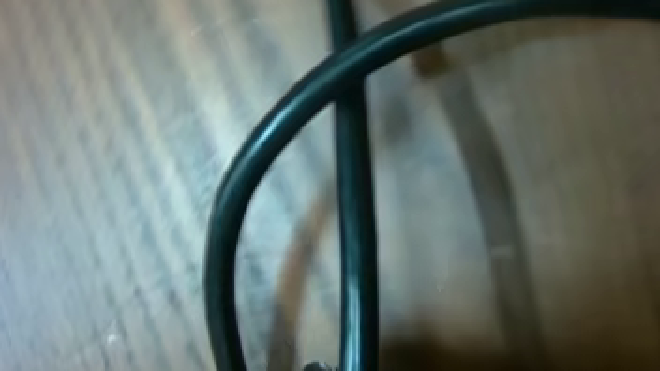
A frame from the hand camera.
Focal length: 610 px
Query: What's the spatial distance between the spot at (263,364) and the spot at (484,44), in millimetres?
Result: Around 70 millimetres.
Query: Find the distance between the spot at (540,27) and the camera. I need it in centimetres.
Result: It's about 8.7 centimetres away.
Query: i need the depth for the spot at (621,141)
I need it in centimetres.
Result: The camera is 8.4 centimetres from the spot at (621,141).
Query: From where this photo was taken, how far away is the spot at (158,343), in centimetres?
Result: Somewhere near 12.5 centimetres.
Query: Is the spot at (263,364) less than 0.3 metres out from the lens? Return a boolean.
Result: true
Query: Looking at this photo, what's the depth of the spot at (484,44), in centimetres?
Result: 9.1 centimetres.
